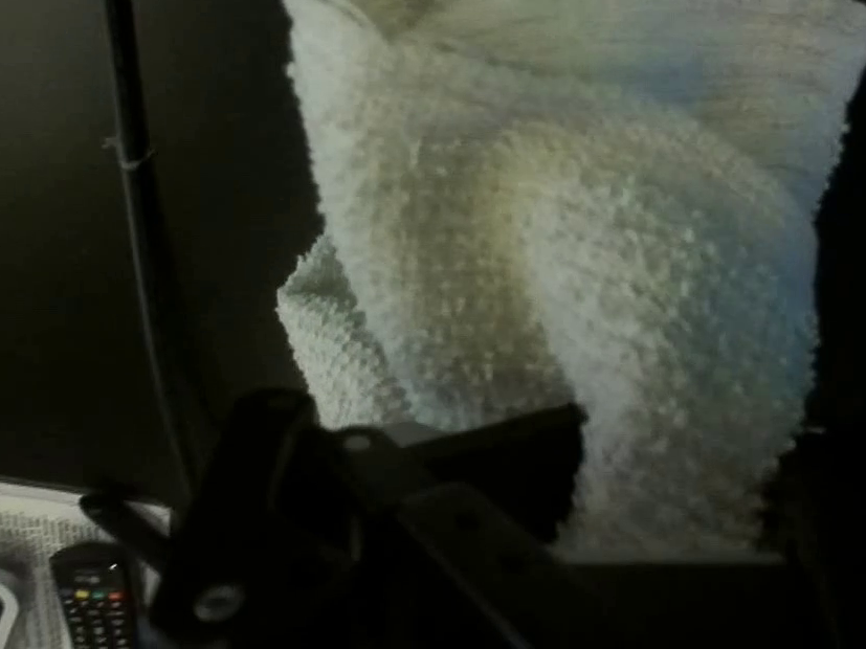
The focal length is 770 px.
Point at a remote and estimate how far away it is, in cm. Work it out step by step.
Location: (96, 584)
Edges: (62, 607), (135, 589)
Size in the image = √((135 - 62)² + (607 - 589)²) = 75 px
Actual size ≈ 4.9 cm
Depth = focal length · actual size / size in the image = 770 · 4.9 / 75 = 50.3 cm
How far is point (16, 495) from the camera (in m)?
0.466
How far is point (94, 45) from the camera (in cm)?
32.3
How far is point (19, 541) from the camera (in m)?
0.484
